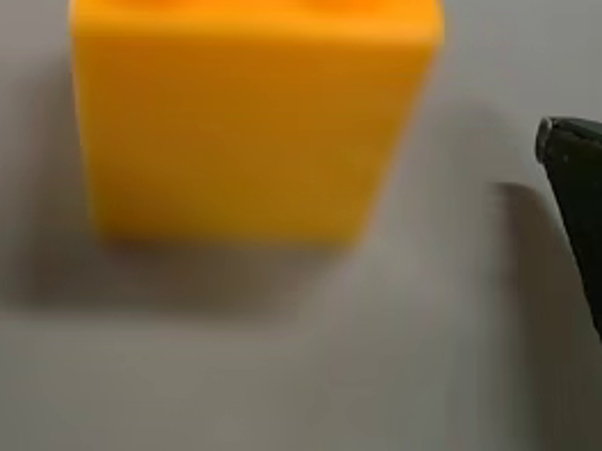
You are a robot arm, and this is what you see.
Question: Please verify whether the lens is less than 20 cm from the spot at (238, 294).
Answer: yes

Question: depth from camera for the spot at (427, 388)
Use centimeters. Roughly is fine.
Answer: Looks like 9 cm.

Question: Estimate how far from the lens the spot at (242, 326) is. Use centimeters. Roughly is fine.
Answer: Around 9 cm.

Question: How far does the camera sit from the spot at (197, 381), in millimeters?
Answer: The depth is 90 mm.

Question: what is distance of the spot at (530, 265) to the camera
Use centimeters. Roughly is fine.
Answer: It's 10 cm away.

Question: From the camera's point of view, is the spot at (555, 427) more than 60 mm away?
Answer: yes

